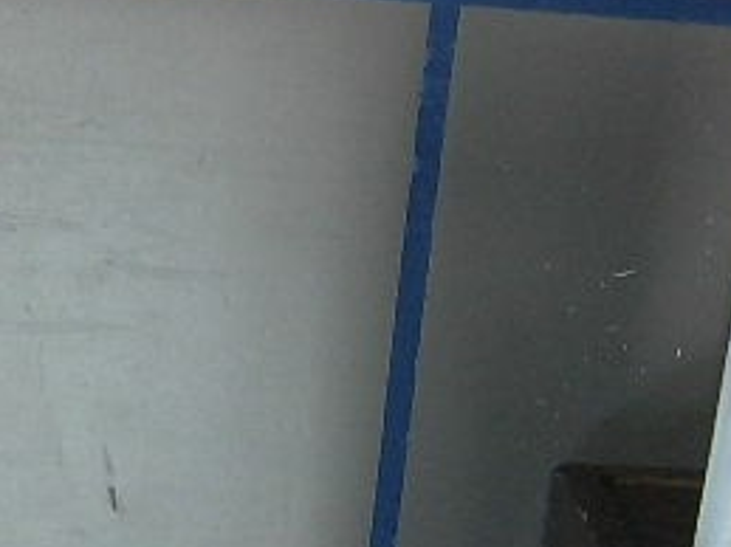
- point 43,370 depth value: 0.473 m.
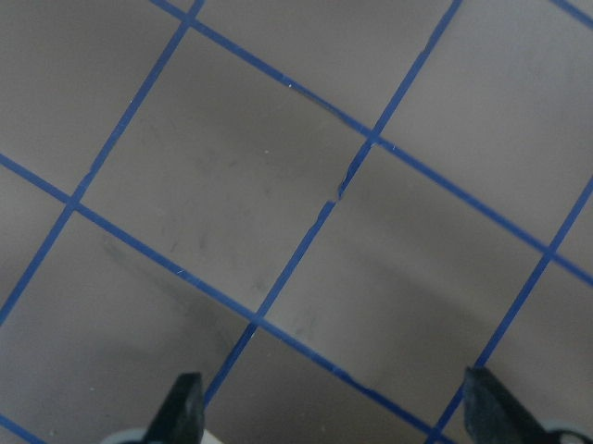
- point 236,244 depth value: 0.473 m.
